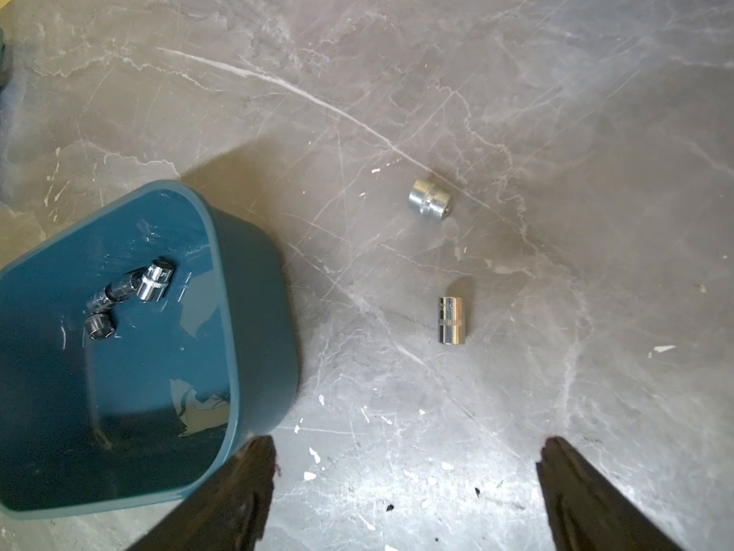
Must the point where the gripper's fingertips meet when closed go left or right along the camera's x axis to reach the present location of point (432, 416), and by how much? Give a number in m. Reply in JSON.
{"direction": "right", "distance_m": 0.031}

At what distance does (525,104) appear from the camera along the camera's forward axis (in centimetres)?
17.6

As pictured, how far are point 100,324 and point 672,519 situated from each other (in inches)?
16.60

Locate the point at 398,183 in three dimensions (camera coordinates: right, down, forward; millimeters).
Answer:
(22, -57, 205)

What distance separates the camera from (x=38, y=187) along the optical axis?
0.384m

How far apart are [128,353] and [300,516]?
0.204m

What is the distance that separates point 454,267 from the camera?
18.6 centimetres

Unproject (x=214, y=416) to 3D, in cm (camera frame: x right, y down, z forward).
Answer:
(-11.6, 10.2, 25.1)

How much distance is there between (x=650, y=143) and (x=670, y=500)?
0.167m

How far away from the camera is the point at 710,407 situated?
0.432 feet

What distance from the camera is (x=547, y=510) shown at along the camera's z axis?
0.086m

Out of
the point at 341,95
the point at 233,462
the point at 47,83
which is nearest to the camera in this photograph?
the point at 233,462

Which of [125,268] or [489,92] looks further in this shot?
[125,268]

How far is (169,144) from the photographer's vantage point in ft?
0.989

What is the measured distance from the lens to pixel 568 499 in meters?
0.073

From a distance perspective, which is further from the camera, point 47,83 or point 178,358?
point 47,83

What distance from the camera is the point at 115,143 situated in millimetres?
333

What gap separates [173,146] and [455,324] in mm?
290

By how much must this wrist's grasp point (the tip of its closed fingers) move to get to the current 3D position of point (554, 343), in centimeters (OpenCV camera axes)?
(9.4, -1.6, 6.6)

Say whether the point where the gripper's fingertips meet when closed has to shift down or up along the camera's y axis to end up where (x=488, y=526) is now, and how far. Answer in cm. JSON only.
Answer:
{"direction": "down", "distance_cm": 8.1}

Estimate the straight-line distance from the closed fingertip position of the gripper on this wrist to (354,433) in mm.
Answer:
122

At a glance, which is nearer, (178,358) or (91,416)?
(178,358)

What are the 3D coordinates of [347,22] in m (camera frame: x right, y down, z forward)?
(-0.013, -0.174, 0.232)

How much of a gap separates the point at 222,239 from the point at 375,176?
0.336 ft

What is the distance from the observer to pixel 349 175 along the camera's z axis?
22.1cm

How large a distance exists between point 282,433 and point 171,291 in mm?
150

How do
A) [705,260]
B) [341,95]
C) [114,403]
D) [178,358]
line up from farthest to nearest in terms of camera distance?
[114,403]
[178,358]
[341,95]
[705,260]
